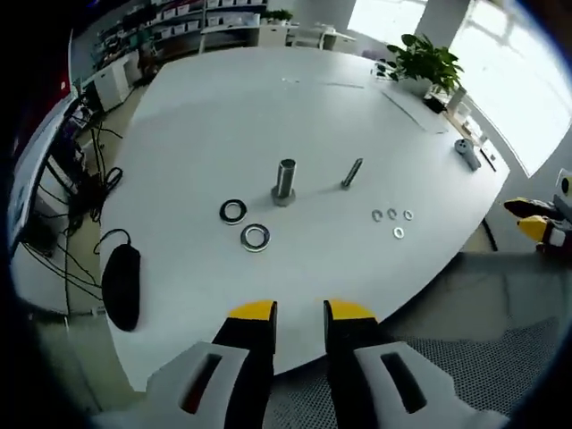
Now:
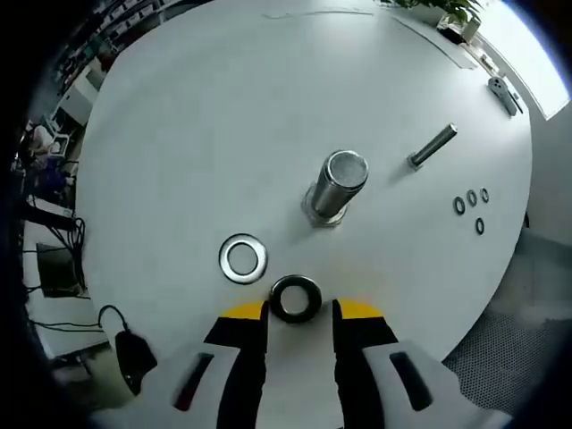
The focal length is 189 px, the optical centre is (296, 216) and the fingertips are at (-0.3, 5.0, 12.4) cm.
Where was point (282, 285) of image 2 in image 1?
[250, 225]
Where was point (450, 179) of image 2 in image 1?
[373, 199]
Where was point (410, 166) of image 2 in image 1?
[342, 186]
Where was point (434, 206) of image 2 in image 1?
[355, 212]
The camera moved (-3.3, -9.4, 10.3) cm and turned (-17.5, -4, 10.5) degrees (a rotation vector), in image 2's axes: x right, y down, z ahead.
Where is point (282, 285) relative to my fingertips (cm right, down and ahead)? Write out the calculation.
Match in image 1: (250, 225)
Lens distortion: small
With the camera's turn undone = (250, 225) rotated by (17.5, 4, -10.5) degrees = (260, 174)
Shift in y = 174 - 285 = -111 px
Pixels from centre = 174 - 216 = -42 px
Depth = (focal length × move down - pixels from centre × move ahead) / shift = (189 × (-9.4) - (-42) × 10.3) / (-111) = (-1776.6 - (-432.6)) / (-111) = -1344 / (-111) = 12.1 cm
Right of the camera ≈ -1.0 cm
Down from the camera ≈ 4.7 cm
Offset = (right, down, depth) - fingertips = (-1.0, 4.7, 12.1) - (-0.3, 5.0, 12.4) = (-0.7, -0.3, -0.3) cm
Between the fingers? yes
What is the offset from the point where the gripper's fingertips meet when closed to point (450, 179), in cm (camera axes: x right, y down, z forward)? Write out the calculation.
Match in image 1: (373, 199)
Lens distortion: too large to triangulate
Depth ≈ 14.6 cm
Right of the camera ≈ 16.0 cm
Down from the camera ≈ -3.9 cm
Offset = (right, down, depth) - fingertips = (16.0, -3.9, 14.6) - (-0.3, 5.0, 12.4) = (16.3, -8.9, 2.2) cm
Between the fingers? no
